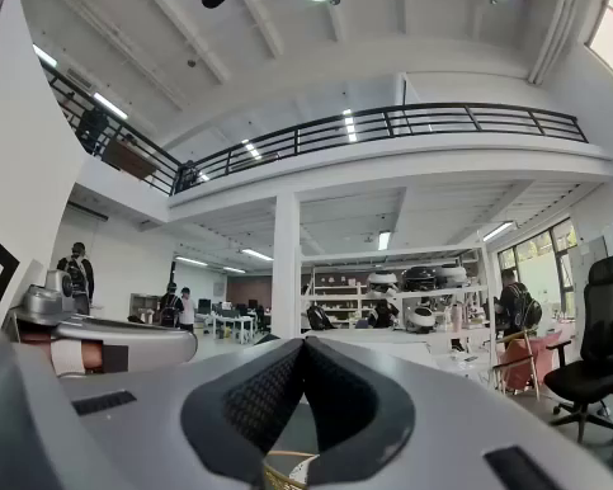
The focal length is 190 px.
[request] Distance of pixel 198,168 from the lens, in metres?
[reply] roughly 3.210 metres
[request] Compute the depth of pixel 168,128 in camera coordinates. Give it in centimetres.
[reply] roughly 362.4 centimetres
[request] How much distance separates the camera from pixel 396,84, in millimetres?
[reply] roughly 2911 millimetres
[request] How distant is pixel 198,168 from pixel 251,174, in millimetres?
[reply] roughly 1646 millimetres
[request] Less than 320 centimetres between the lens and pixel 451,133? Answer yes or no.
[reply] yes
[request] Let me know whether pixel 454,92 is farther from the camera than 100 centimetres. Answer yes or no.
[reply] yes
